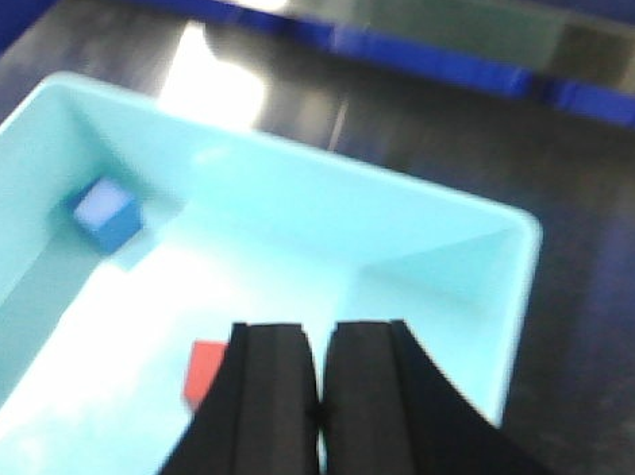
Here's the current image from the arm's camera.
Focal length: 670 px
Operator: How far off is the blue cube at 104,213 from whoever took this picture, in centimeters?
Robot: I'd say 45.7 cm.
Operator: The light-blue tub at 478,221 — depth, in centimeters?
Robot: Somewhere near 38.3 cm.
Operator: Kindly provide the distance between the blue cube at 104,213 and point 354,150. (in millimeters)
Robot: Straight line: 204 mm.
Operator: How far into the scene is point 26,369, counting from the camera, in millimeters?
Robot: That's 431 mm.
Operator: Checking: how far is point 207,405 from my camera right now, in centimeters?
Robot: I'd say 9.3 cm.
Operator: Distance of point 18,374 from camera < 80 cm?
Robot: yes
